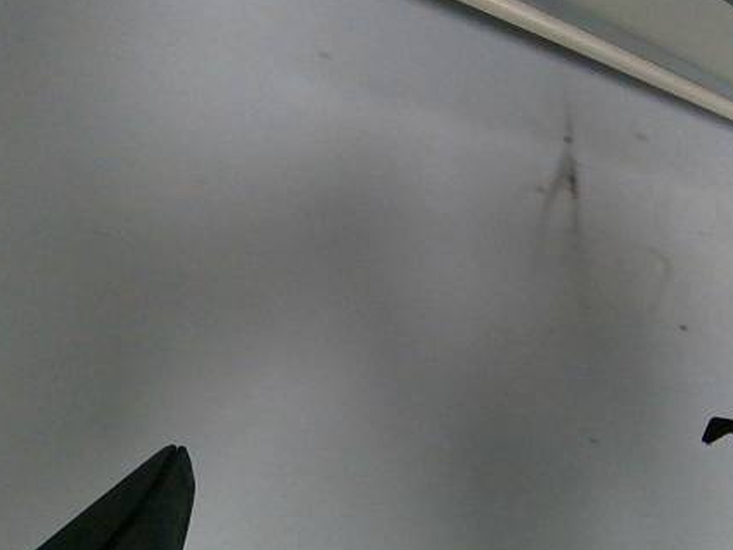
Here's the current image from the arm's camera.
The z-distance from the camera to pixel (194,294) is 17 cm.
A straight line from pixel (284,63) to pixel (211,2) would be 2 cm long.
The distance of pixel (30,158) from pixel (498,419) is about 15 cm.
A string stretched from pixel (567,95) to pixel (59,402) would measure 20 cm.
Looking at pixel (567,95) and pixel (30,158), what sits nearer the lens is pixel (30,158).
